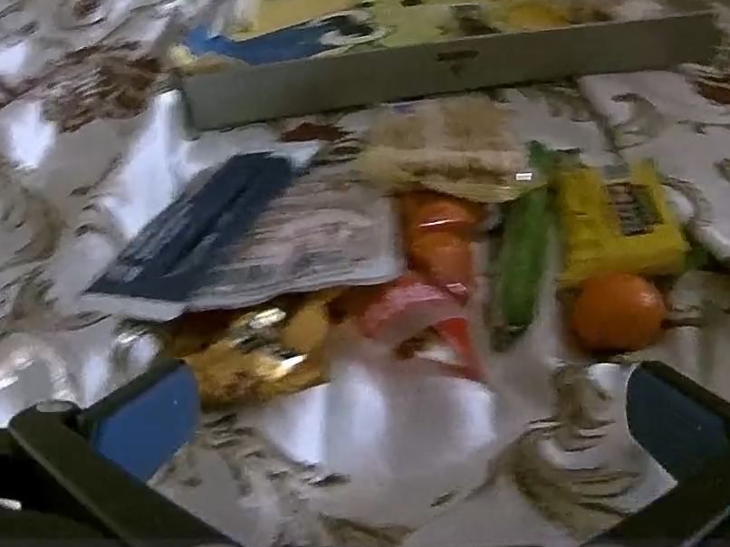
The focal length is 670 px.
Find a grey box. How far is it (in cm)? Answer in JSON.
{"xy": [685, 34], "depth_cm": 40.5}
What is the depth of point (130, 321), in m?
0.221
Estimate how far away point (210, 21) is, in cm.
51.4
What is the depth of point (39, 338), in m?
0.201
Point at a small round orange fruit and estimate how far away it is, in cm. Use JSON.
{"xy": [619, 312], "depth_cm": 23.7}
